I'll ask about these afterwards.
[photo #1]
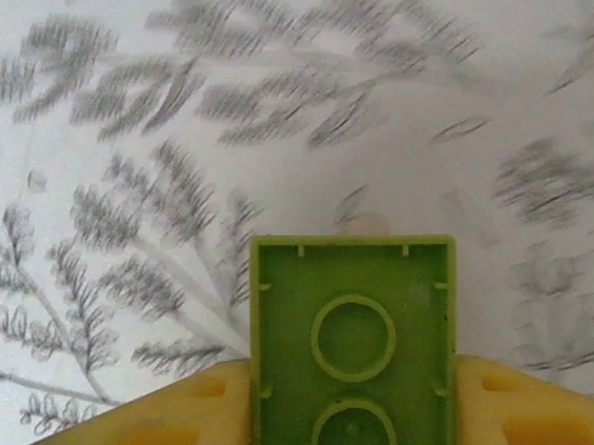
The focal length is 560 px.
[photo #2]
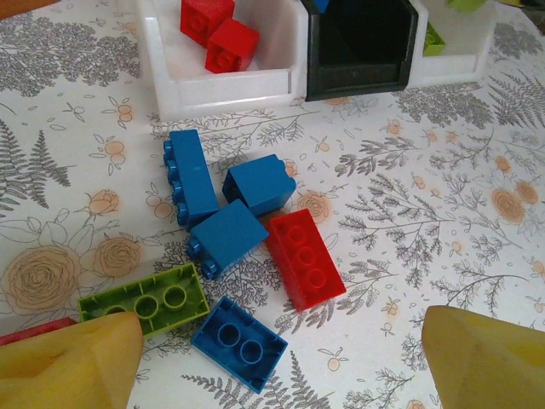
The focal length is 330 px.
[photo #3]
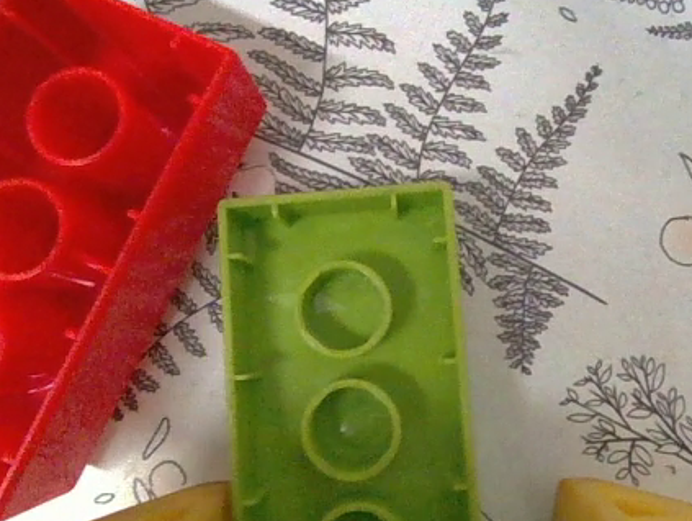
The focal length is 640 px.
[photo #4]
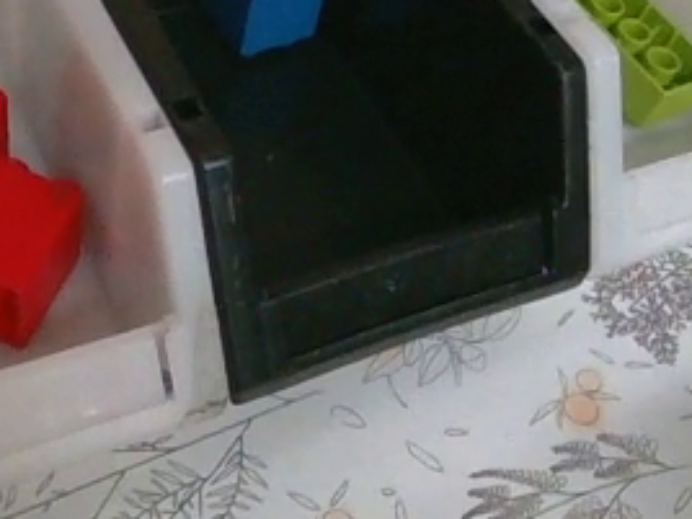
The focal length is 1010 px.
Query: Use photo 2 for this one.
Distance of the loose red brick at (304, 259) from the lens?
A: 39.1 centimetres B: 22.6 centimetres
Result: B
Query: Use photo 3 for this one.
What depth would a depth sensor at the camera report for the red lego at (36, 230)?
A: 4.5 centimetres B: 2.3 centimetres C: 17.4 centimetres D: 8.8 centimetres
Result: D
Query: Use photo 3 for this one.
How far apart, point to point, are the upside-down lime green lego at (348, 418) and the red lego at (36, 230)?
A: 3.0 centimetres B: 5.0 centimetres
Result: B
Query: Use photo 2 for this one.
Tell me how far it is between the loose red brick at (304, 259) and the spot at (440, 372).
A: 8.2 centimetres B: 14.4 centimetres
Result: B
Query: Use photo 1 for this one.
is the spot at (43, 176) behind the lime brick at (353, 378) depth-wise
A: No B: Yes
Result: B
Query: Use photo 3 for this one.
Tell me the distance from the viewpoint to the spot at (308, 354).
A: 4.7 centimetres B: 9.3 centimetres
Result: B
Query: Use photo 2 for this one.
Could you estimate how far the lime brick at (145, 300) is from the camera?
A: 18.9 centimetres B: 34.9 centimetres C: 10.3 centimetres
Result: A
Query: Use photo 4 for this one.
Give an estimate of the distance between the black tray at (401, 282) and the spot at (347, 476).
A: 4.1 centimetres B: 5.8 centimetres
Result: B
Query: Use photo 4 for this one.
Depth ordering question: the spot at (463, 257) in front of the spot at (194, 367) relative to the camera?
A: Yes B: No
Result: B
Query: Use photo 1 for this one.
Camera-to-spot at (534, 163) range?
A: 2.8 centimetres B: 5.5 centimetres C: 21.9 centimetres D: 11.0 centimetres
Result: D
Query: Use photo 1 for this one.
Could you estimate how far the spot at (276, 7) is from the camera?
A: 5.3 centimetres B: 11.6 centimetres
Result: B
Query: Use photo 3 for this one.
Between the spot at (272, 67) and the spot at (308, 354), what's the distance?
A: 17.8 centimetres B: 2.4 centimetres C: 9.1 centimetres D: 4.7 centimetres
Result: D
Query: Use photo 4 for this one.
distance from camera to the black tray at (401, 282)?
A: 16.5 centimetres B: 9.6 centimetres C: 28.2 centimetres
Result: C
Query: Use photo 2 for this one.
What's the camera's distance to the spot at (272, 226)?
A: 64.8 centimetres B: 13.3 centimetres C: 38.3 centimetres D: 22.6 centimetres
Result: D
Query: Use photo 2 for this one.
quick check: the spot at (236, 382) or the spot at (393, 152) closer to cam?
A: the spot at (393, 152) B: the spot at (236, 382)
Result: B
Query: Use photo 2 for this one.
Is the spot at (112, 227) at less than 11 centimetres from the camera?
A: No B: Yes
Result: A
